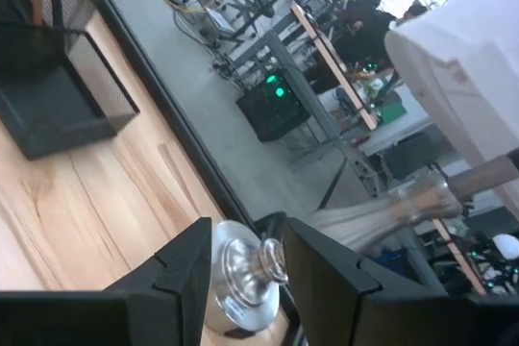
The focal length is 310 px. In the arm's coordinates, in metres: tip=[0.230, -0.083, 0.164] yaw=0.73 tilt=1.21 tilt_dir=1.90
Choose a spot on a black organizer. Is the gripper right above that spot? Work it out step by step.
Black organizer: at (42, 73)
Where the gripper would land: (34, 320)
Offset right in the picture: about -0.071 m, after correcting for the viewing angle (in raw pixels, the point is right of the landing spot)
Offset up in the picture: about 0.224 m
Picture right, in the arm's axes = (cos(yaw), sin(yaw)) = (cos(0.73), sin(0.73)) = (0.745, 0.667)
Picture up, in the arm's axes = (-sin(yaw), cos(yaw)) = (-0.667, 0.745)
Move = offset right * picture right + offset up * picture up = -0.071 * (0.745, 0.667) + 0.224 * (-0.667, 0.745) = (-0.202, 0.120) m
Goal = tip + move = (0.230, -0.083) + (-0.202, 0.120) = (0.028, 0.037) m
Length of the move = sqrt((-0.202)^2 + 0.120^2) = 0.235 m
Lined up (within 0.02 m)? 0.235 >= 0.02, so no
